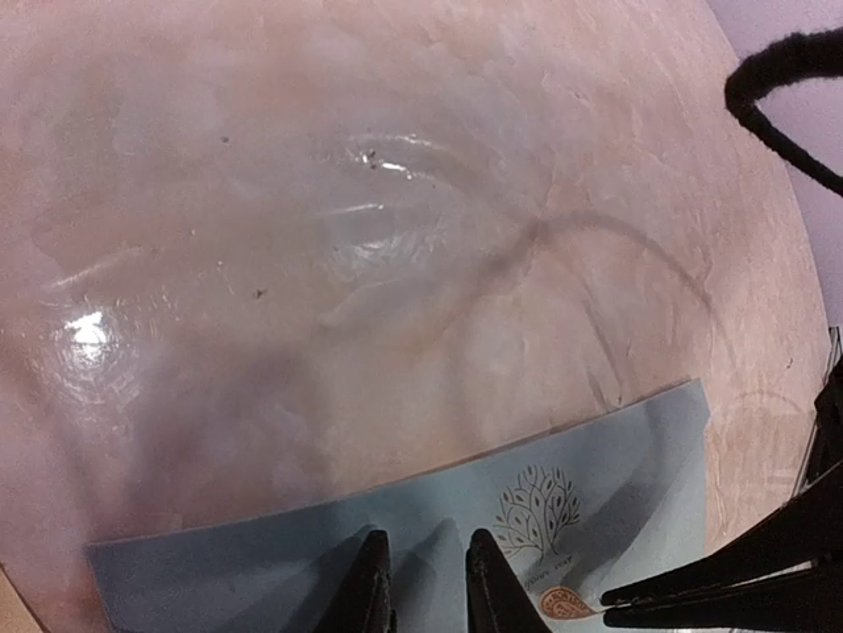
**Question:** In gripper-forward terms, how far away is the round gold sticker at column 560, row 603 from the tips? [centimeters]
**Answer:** 0.8 cm forward.

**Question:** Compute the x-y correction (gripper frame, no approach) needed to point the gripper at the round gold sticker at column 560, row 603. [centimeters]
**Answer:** Shift 4.1 cm to the right and 4.6 cm down.

